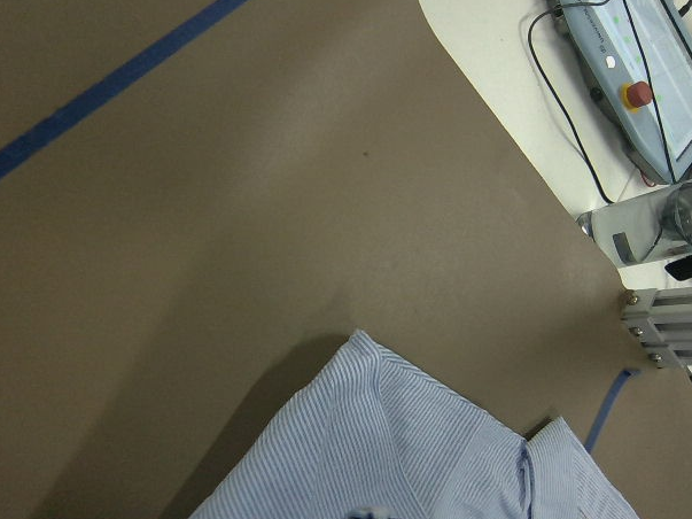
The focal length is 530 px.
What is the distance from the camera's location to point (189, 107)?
0.943 feet

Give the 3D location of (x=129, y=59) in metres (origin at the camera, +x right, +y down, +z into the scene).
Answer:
(-0.112, -0.103, 0.275)

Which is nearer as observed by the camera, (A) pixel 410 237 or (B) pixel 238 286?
(B) pixel 238 286

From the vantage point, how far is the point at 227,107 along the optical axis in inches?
11.74

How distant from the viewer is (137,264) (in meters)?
0.262

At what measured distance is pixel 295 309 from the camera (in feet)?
0.988

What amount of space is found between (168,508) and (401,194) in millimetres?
224

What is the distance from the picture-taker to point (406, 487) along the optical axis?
12.46 inches

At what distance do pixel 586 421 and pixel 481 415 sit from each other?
11.2 centimetres

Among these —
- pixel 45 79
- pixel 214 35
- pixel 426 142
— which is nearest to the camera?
pixel 45 79

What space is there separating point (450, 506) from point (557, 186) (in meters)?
0.394

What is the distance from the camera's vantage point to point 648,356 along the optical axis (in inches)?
17.78

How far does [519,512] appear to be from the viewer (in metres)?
0.356

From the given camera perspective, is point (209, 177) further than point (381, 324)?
No

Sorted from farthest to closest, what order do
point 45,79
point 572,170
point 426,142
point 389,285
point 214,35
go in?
1. point 572,170
2. point 426,142
3. point 389,285
4. point 214,35
5. point 45,79

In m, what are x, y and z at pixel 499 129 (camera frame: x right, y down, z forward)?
(0.117, -0.099, 0.408)

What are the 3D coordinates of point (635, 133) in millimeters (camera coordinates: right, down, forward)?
(345, -150, 638)

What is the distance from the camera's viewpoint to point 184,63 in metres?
0.290

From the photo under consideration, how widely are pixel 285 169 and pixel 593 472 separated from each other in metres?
0.323

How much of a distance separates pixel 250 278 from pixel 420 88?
0.185m

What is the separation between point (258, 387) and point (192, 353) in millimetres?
40

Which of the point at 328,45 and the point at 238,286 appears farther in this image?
the point at 328,45

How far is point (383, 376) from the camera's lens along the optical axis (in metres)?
0.323
